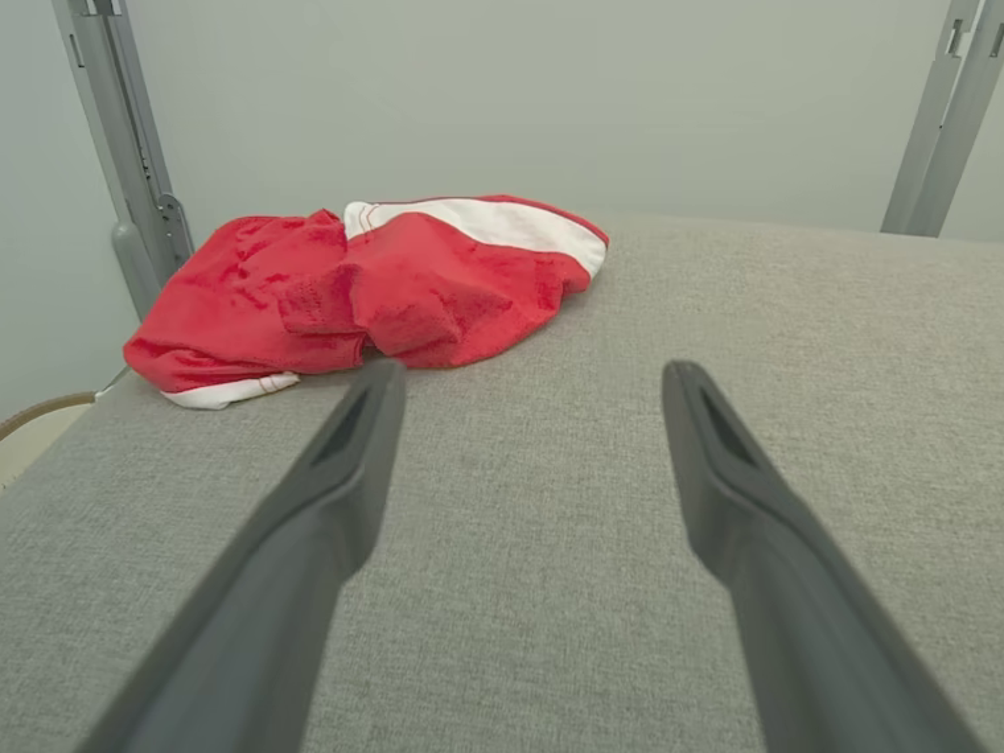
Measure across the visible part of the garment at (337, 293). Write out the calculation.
Physical span: about 27.5 cm
Opposite edges: (139, 329), (607, 246)
Span in the image = sqrt((607 - 139)^2 + (329 - 246)^2) = 475 px
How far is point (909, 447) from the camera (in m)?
0.281
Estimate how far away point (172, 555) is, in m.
0.246
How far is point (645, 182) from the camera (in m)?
0.817
